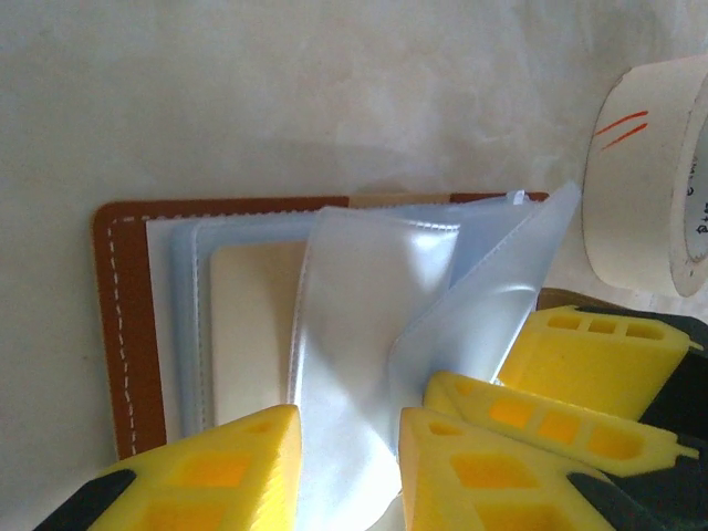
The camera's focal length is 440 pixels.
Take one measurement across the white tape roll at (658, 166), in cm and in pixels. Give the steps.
Actual size ≈ 10.9 cm
Edges: (644, 65), (644, 292)
Apparent size = 292 - 65 = 227 px
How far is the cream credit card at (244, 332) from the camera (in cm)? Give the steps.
Actual size ≈ 2.0 cm
Edges: (211, 332), (291, 332)
Apparent size = 291 - 211 = 80 px
Distance = focal length · actual size / apparent size = 440 · 2.0 / 80 = 11.0 cm
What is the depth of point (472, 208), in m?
0.141
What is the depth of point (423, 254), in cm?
12.1
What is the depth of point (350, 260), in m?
0.111
